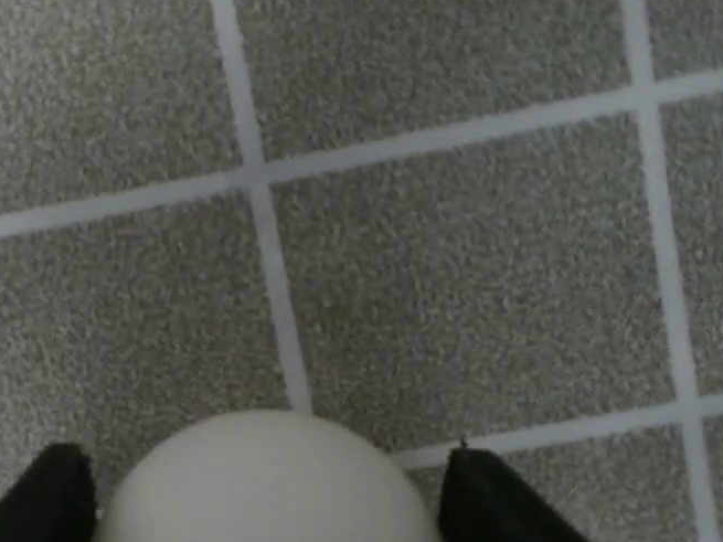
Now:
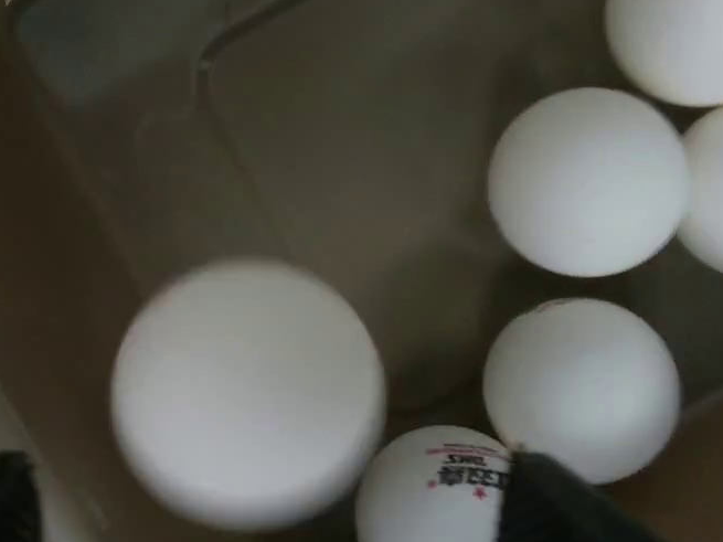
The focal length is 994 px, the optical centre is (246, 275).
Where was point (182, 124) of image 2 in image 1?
out of view
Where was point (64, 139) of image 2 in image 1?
out of view
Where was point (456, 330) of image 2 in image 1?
out of view
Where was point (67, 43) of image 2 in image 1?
out of view
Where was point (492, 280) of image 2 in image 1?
out of view
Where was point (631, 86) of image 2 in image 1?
out of view
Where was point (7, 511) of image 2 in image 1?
on the gripper
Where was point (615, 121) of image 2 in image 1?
out of view
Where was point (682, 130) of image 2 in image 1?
out of view
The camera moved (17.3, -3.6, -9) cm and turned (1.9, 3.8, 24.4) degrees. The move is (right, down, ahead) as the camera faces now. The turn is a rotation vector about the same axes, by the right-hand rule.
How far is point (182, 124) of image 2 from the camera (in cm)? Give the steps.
Same point in image 1: out of view, so can't triangulate
Depth ~ 21.9 cm
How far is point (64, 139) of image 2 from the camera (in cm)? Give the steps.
Same point in image 1: out of view, so can't triangulate
Depth ~ 21.7 cm
